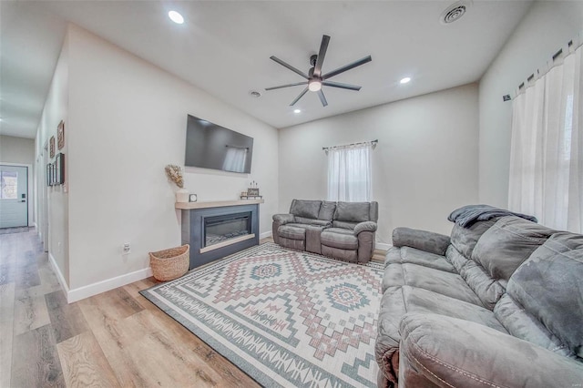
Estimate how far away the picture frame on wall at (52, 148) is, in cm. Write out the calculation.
Edges: (52, 135), (52, 158)
Real span ~ 32.6 cm
Span in the image = 158 - 135 = 23 px
Focal length ~ 190 px
Depth = focal length * real span / span in the image = 190 * 32.6 / 23 = 269.3 cm
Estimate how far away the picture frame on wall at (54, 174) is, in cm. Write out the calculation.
Edges: (54, 162), (54, 185)
Real span ~ 29.8 cm
Span in the image = 185 - 162 = 23 px
Depth = focal length * real span / span in the image = 190 * 29.8 / 23 = 246.2 cm
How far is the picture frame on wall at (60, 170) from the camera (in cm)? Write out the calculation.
Edges: (60, 152), (60, 184)
Real span ~ 36.3 cm
Span in the image = 184 - 152 = 32 px
Depth = focal length * real span / span in the image = 190 * 36.3 / 32 = 215.5 cm
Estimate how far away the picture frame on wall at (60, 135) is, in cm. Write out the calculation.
Edges: (60, 120), (60, 150)
Real span ~ 34.6 cm
Span in the image = 150 - 120 = 30 px
Depth = focal length * real span / span in the image = 190 * 34.6 / 30 = 219.1 cm
